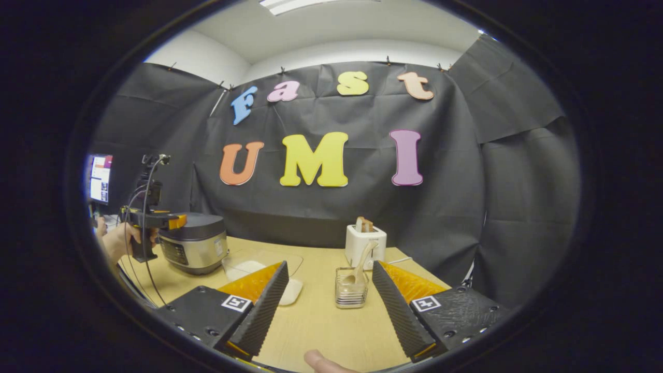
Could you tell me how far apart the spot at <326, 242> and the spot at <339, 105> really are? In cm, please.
~86.6 centimetres
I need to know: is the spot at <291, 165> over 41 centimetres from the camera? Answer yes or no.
yes
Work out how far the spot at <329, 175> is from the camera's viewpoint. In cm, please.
~81.6 centimetres
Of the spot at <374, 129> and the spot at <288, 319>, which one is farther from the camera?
the spot at <374, 129>
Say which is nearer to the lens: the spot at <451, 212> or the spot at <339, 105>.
the spot at <451, 212>
